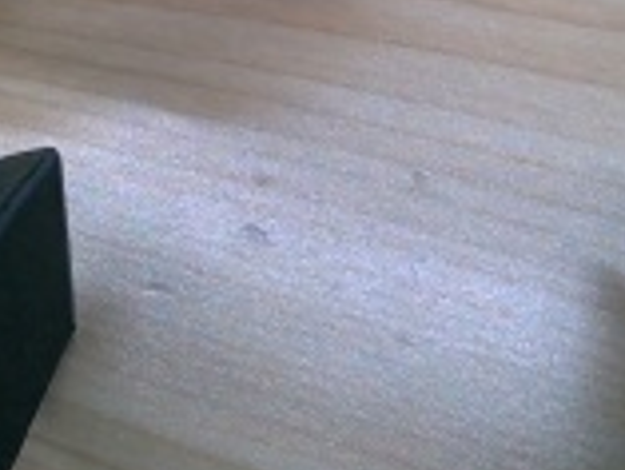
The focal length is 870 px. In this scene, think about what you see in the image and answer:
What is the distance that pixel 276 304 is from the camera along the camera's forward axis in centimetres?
10.6

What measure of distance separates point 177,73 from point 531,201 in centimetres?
5.1

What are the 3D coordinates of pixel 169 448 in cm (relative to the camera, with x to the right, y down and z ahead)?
(-1.6, 2.4, 9.9)

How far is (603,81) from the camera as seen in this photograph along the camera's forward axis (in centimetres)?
12.0

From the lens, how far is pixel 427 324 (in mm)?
105

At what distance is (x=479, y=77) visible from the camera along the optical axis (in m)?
0.12

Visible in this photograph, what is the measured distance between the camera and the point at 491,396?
4.01 inches

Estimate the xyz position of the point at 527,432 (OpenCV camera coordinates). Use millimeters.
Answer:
(24, 22, 100)

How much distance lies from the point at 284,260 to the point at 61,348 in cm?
2.8

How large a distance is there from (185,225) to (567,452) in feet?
0.17

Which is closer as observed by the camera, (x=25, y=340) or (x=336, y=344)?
(x=25, y=340)

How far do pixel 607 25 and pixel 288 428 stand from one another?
7.3 centimetres

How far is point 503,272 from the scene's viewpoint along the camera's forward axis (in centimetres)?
10.8

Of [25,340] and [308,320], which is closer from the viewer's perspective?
[25,340]

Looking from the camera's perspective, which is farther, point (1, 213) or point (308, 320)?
point (308, 320)

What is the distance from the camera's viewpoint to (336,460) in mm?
99

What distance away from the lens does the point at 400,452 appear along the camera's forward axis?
99 millimetres

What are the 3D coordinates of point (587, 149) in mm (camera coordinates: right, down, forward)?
(37, -12, 116)

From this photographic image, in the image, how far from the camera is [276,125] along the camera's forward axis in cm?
11.6

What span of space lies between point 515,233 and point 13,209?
0.06m

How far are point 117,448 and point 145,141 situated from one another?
1.57 inches

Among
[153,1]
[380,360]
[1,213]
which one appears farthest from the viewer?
[153,1]

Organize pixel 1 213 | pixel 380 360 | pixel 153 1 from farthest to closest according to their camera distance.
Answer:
pixel 153 1 → pixel 380 360 → pixel 1 213
